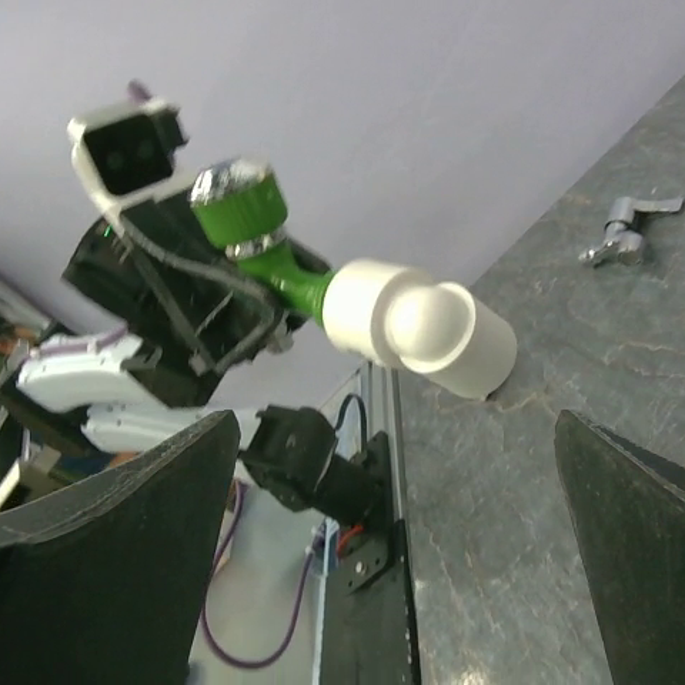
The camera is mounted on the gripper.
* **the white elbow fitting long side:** 7.4 cm
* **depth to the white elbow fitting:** 19.2 cm
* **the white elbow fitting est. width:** 3.1 cm
